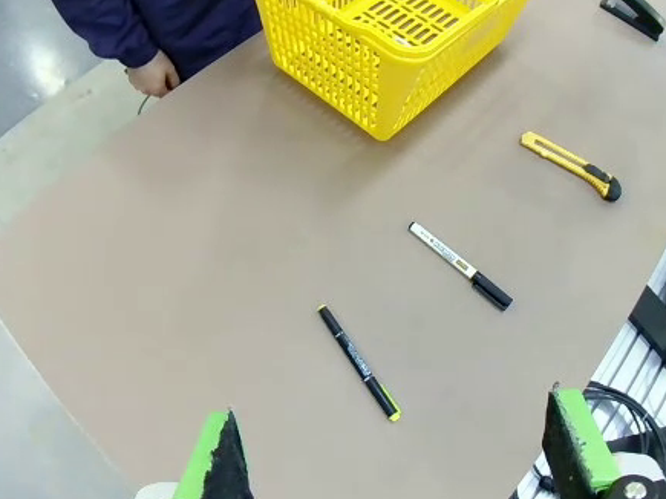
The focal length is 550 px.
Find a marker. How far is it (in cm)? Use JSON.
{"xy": [483, 283], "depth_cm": 57.4}
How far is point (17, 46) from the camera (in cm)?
187.4
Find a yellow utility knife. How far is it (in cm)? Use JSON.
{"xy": [608, 187], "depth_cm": 64.4}
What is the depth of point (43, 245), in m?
0.553
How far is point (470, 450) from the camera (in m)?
0.503
